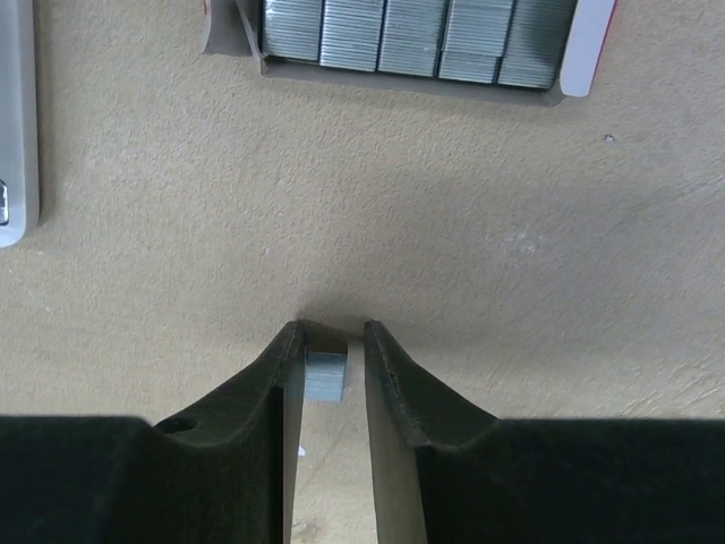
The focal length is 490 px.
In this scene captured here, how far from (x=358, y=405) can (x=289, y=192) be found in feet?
0.256

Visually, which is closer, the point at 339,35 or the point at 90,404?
the point at 339,35

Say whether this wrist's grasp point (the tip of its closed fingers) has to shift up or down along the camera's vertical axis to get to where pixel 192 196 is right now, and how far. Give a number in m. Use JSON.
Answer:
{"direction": "up", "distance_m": 0.038}

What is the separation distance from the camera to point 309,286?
0.474 feet

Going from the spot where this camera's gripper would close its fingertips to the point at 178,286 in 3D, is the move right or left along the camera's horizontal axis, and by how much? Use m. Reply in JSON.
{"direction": "left", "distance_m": 0.046}

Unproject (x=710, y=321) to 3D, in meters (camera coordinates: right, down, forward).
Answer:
(0.106, 0.015, 0.154)

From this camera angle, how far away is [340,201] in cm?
13.2

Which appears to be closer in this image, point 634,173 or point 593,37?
point 593,37

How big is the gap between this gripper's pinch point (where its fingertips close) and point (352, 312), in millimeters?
8

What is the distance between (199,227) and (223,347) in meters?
0.041

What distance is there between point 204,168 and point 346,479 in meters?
0.126

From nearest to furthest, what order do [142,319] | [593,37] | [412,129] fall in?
[593,37] → [412,129] → [142,319]

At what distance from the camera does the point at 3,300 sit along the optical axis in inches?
5.66

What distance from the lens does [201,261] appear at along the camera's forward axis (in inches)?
5.49

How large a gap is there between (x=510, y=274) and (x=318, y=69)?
0.254 feet

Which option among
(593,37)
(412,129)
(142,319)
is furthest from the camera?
(142,319)

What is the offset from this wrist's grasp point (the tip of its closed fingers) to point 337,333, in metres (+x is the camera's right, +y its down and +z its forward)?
(0.001, 0.001, 0.004)

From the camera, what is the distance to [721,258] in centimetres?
14.4

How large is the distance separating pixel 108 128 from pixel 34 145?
18mm

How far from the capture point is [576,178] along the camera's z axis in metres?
0.131

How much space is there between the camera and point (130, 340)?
0.500 ft

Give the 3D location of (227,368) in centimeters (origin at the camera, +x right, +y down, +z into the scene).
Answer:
(-4.4, 3.2, 15.9)

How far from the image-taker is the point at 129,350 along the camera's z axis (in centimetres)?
15.4

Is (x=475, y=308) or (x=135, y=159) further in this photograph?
(x=475, y=308)

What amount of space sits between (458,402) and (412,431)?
2.0 cm

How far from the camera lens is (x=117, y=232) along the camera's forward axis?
135mm

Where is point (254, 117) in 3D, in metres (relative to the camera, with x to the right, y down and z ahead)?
(-0.027, -0.038, 0.121)
